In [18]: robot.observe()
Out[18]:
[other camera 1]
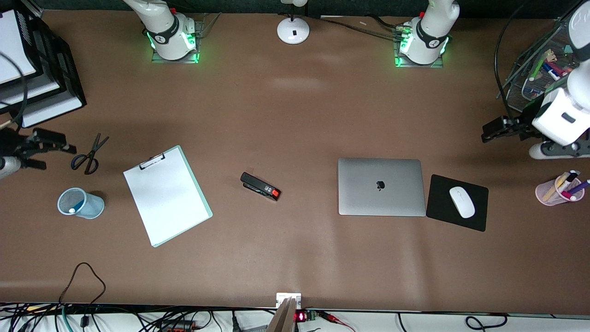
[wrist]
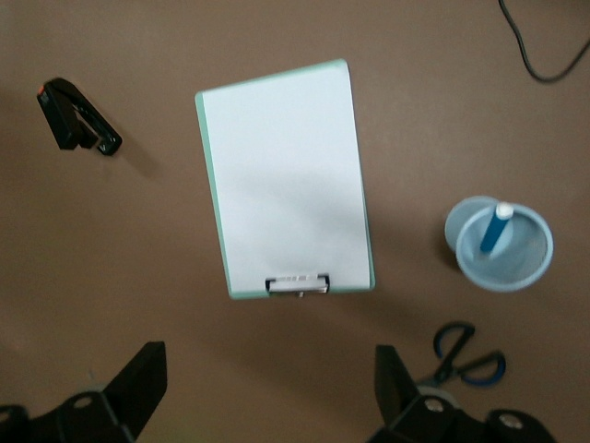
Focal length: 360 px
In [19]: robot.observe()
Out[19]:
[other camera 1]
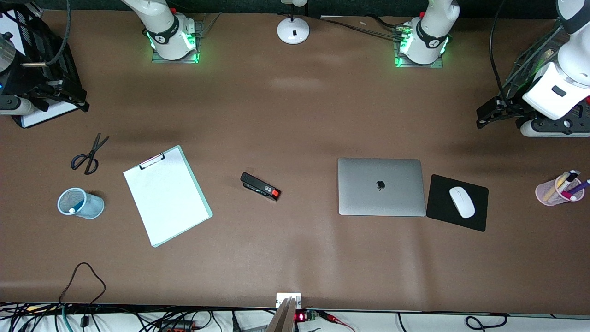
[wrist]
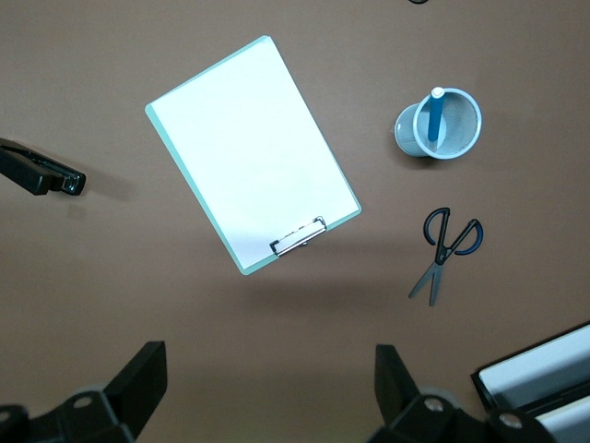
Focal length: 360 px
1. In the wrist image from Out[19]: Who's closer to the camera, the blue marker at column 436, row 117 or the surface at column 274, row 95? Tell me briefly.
Should be the blue marker at column 436, row 117.
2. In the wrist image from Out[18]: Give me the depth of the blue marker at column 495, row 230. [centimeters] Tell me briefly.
Close to 36 cm.
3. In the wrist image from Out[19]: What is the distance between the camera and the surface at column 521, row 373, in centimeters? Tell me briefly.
I'd estimate 58 cm.
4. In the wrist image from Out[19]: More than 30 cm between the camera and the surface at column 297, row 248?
yes
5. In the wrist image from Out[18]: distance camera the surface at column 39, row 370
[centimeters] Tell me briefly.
The camera is 68 cm from the surface at column 39, row 370.
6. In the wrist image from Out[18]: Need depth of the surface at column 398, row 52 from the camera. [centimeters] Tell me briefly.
Around 44 cm.
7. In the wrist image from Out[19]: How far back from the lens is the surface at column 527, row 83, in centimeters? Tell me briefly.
The surface at column 527, row 83 sits about 54 cm away.
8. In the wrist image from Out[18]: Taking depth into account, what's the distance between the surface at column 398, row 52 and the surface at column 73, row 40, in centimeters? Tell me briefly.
About 49 cm.
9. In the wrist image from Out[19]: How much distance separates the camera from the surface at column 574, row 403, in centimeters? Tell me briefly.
About 49 cm from the camera.
